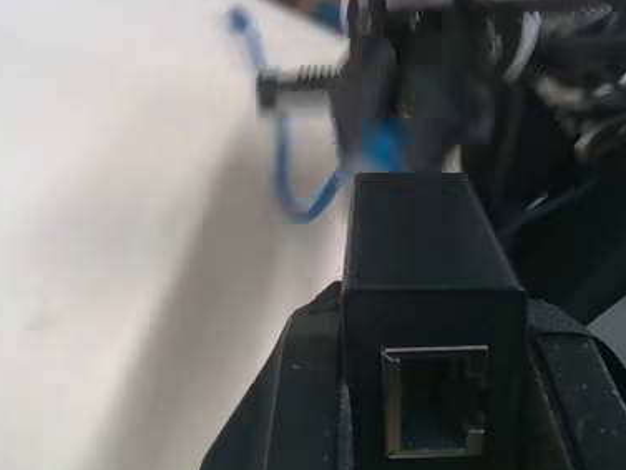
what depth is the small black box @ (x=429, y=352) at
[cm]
7.0
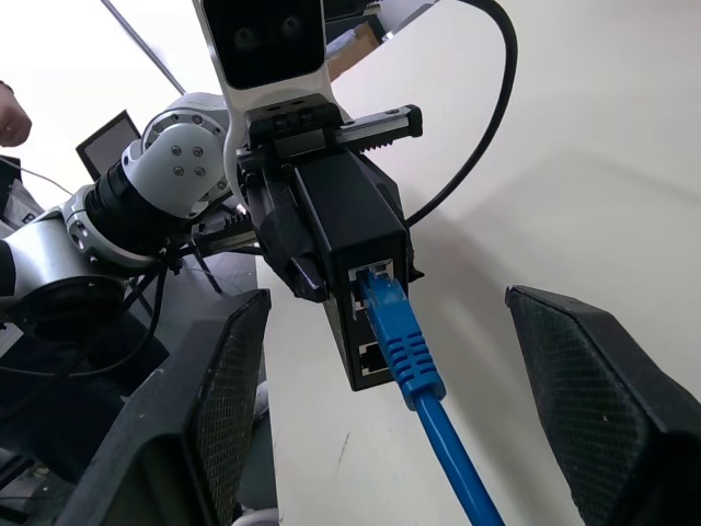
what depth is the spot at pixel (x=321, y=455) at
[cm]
21.8
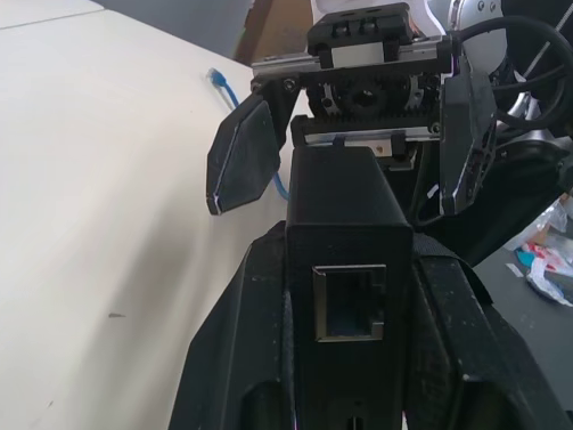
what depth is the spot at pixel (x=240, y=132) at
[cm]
13.5
